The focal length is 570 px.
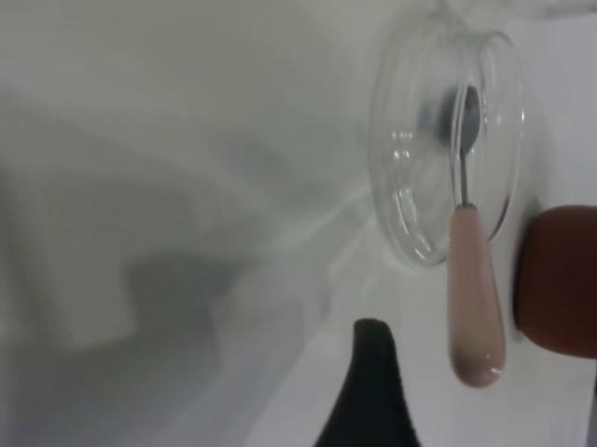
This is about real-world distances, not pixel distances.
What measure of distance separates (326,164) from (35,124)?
0.085 meters

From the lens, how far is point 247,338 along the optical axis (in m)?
0.140

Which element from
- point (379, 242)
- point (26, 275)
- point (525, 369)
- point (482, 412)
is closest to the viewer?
point (26, 275)

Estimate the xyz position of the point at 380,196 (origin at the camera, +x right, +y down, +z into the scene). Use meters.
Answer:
(0.025, -0.012, 0.191)

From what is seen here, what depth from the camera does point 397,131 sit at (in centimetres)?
19.6

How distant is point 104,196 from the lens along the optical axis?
0.336 feet

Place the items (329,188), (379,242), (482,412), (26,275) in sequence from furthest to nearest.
(482,412)
(379,242)
(329,188)
(26,275)

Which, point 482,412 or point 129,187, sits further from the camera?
point 482,412

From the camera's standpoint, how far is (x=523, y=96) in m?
0.323

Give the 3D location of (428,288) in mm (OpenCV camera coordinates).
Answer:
(51, 24, 236)

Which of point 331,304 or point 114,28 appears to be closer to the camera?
point 114,28

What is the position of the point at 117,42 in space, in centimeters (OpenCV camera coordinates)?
(-3.3, -3.3, 10.2)

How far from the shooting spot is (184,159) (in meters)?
0.117

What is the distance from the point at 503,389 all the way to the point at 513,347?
28 millimetres

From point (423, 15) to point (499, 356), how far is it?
0.441ft

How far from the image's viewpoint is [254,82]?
13.2 cm

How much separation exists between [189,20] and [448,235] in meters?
0.163

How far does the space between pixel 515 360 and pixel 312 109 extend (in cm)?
28.4

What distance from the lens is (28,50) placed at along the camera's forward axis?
89 millimetres

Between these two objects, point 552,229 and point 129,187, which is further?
point 552,229

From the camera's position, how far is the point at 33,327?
93 mm

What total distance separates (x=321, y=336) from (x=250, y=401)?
0.034 m

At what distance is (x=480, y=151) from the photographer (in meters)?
0.270
